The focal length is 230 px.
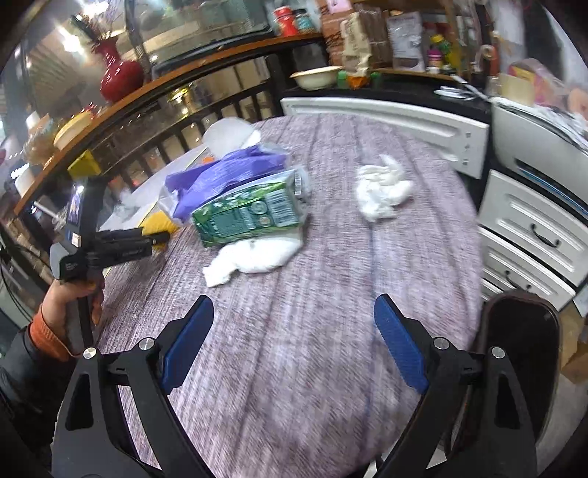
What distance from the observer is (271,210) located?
0.636 feet

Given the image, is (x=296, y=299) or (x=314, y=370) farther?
(x=296, y=299)

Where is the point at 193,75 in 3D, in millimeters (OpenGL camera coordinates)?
(-396, 638, -649)

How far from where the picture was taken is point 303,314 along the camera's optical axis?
17.3cm

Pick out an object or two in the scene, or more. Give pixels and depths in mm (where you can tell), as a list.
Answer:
- dark bin [522,331]
- purple striped table [331,294]: 180 mm
- green carton [250,213]: 200 mm
- crumpled white tissue [254,257]: 211 mm

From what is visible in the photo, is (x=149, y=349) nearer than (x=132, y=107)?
Yes

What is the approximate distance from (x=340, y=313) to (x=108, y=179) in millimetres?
1480

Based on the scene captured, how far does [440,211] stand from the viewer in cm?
20.5

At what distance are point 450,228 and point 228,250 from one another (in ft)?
0.746

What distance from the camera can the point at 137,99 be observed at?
51.8 centimetres

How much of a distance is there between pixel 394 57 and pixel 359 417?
0.924 meters

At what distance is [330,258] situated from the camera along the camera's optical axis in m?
0.205

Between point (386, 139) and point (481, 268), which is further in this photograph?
point (386, 139)

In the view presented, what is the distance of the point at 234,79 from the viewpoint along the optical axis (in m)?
1.196

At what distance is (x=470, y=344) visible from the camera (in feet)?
0.382

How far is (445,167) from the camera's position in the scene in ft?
0.827

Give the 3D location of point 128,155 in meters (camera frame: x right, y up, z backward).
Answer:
(-0.992, 0.496, -1.013)

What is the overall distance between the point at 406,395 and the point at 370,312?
71 mm
